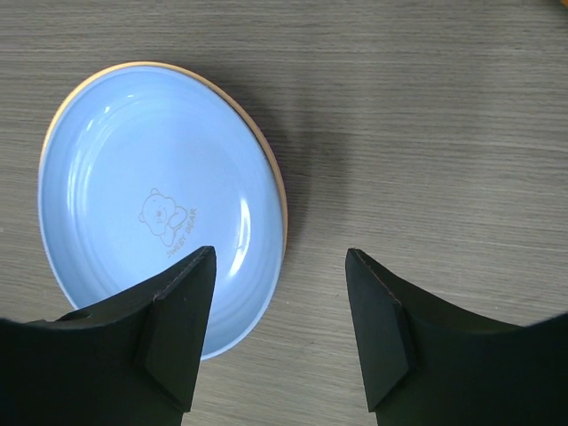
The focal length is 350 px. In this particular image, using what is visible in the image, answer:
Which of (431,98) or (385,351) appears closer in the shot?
(385,351)

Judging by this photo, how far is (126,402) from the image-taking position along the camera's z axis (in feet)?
0.234

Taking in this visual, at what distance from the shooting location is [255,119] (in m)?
0.245

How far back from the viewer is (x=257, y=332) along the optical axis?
28.3 centimetres

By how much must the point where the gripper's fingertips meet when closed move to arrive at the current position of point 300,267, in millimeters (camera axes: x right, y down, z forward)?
(14, 23, 113)

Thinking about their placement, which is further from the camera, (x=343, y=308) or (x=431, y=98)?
(x=343, y=308)

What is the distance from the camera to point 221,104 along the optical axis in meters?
0.212

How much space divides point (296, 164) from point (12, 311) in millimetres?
317

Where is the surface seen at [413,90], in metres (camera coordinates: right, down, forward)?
(0.081, -0.078, 0.220)

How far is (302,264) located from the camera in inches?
10.29

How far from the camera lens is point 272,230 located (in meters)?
0.218

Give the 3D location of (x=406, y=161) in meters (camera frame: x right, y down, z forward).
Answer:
(0.080, -0.034, 0.230)

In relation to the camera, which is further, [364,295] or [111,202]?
[111,202]

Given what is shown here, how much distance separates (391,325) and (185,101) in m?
0.196

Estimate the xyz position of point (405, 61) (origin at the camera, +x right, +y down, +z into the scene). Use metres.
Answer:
(0.075, -0.095, 0.217)

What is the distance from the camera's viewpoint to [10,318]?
0.340 meters

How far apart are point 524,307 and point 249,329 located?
0.185 metres

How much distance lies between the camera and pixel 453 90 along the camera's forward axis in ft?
0.704

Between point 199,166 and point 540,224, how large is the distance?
229 millimetres

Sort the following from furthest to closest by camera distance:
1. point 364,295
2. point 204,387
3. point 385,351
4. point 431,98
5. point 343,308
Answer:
1. point 204,387
2. point 343,308
3. point 431,98
4. point 364,295
5. point 385,351

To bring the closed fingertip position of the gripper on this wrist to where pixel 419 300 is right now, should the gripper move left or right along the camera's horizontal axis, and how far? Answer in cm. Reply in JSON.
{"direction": "right", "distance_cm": 3.7}

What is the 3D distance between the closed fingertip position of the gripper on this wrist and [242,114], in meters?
0.098

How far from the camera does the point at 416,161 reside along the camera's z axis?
0.228 metres

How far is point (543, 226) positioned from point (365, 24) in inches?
6.76

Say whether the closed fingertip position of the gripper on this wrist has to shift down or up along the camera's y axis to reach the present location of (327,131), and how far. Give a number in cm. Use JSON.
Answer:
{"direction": "up", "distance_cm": 7.3}

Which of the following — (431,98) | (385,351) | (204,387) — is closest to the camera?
(385,351)

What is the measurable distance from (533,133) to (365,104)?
0.103 metres
